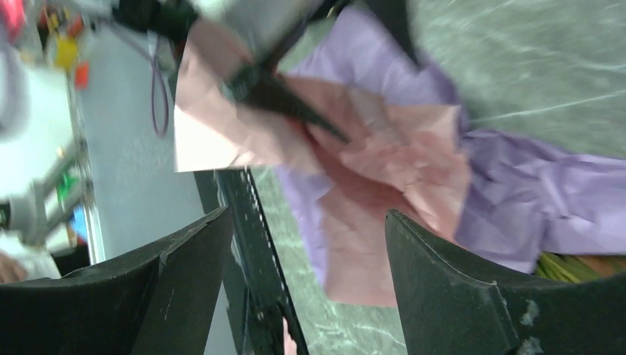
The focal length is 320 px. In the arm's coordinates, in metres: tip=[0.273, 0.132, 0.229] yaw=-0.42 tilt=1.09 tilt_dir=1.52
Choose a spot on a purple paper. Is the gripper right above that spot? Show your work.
Purple paper: at (546, 205)
Going straight down, the gripper lands at: (435, 213)
Offset right in the picture ≈ 0.094 m
Offset up in the picture ≈ 0.007 m
Picture right, in the arm's axes = (cos(yaw), sin(yaw)) = (cos(-0.42), sin(-0.42)) = (0.913, -0.408)
Picture up, in the arm's axes = (-sin(yaw), cos(yaw)) = (0.408, 0.913)
Move = offset right × picture right + offset up × picture up = 0.094 × (0.913, -0.408) + 0.007 × (0.408, 0.913) = (0.089, -0.032) m
Target = tip + move = (0.273, 0.132) + (0.089, -0.032) = (0.362, 0.100) m
Length of the move = √(0.089² + (-0.032)²) = 0.095 m
Lined up (within 0.02 m)? 0.095 ≥ 0.02, so no
